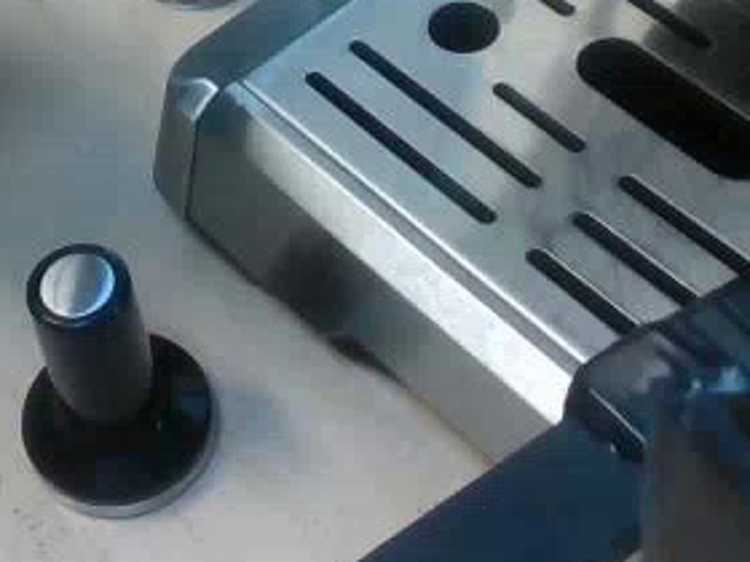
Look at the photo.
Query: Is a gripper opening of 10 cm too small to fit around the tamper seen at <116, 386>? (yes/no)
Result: No.
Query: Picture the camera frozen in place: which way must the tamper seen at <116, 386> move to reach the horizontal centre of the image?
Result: Right.
